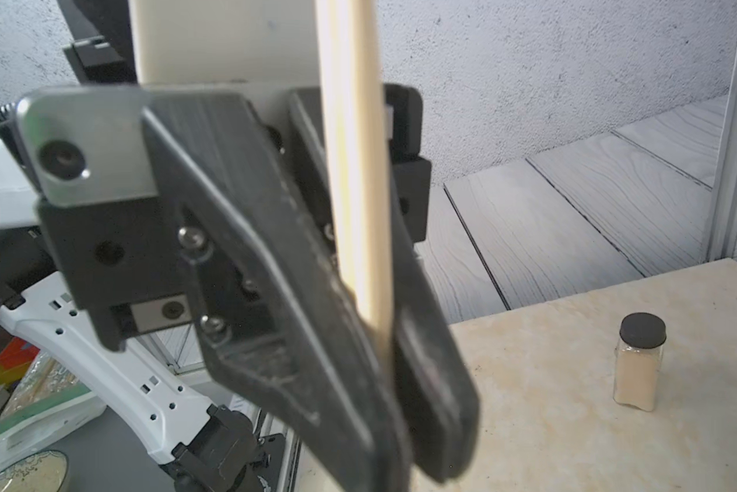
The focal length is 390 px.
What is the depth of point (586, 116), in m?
0.554
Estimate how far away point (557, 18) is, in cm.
49.5
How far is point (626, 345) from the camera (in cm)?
42.6
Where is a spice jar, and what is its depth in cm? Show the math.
Position in the image: (644, 327)
Edges: (630, 405), (646, 312)
Apparent span = √((646 − 630)² + (405 − 312)²) = 94 px
True span ≈ 10.7 cm
Depth = focal length × true span / apparent span = 390 × 10.7 / 94 = 44.4 cm
